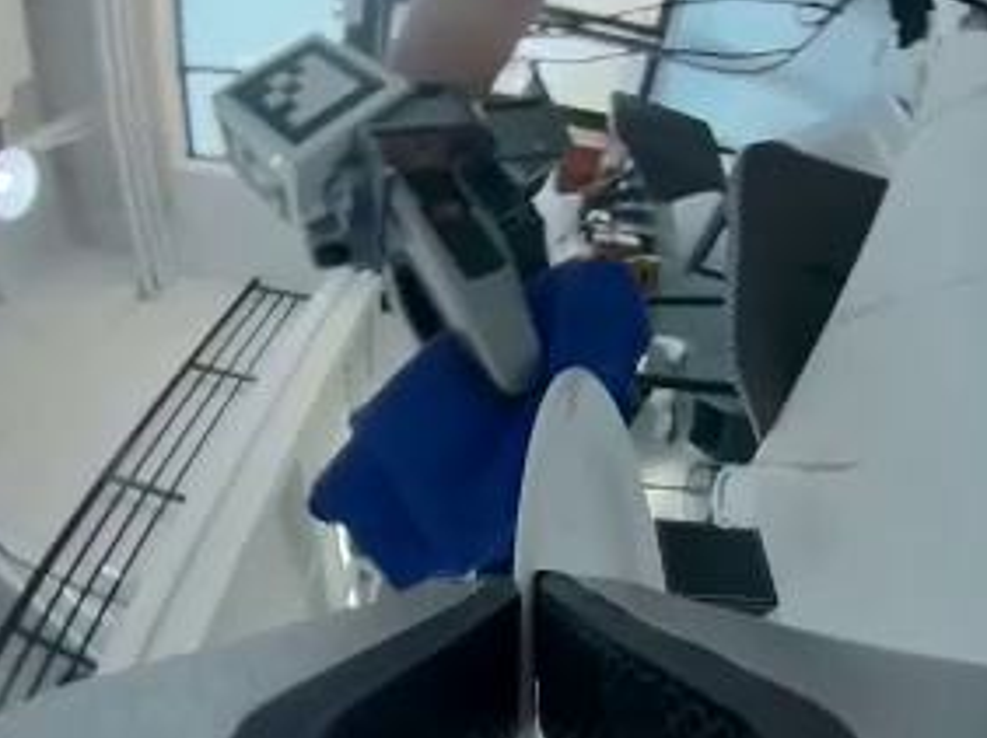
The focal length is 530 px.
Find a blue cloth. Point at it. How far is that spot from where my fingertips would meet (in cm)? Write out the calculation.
Where the fingertips would meet: pixel (546, 561), depth ≈ 11.0 cm
Blue cloth: pixel (428, 477), depth ≈ 17.4 cm
Forward = object depth - fingertip depth = 17.4 - 11.0 = 6.4 cm
Right of the fingertips ≈ -3.6 cm
Down from the fingertips ≈ 0.1 cm
Total distance = √(forward² + right² + down²) = √(6.4² + (-3.6)² + 0.1²) = 7.3 cm
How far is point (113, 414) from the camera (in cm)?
397.5
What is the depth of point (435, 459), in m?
0.177
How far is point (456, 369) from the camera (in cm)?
20.2
